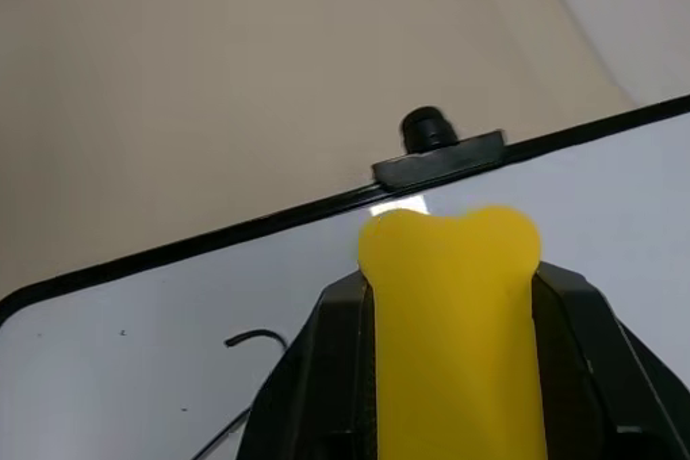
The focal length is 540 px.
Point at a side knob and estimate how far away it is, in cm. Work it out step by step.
Location: (429, 129)
Edges: (402, 134), (450, 123)
Apparent size = sqrt((450 - 402)^2 + (134 - 123)^2) = 49 px
True size ≈ 1.2 cm
Depth = focal length * true size / apparent size = 540 * 1.2 / 49 = 13.2 cm
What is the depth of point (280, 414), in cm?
6.6
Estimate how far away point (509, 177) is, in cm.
12.8
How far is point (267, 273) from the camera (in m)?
0.117
